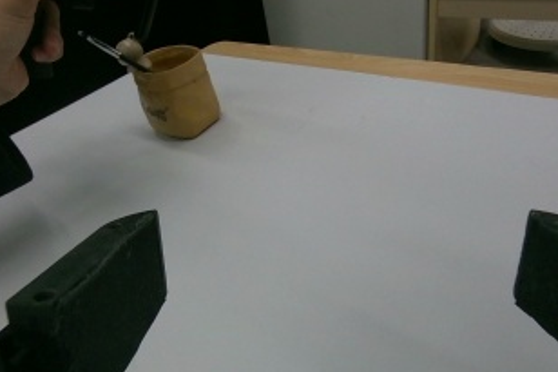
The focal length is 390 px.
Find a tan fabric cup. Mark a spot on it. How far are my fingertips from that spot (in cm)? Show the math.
Where the fingertips would meet: pixel (334, 231), depth ~ 11.2 cm
Tan fabric cup: pixel (178, 95), depth ~ 39.3 cm
Forward = object depth - fingertip depth = 39.3 - 11.2 = 28.1 cm
Right of the fingertips ~ -13.3 cm
Down from the fingertips ~ -11.5 cm
Distance = sqrt(forward**2 + right**2 + down**2) = sqrt(28.1**2 + (-13.3)**2 + (-11.5)**2) = 33.1 cm
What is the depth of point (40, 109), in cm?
109.8
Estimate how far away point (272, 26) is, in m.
1.736
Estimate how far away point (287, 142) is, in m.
0.388
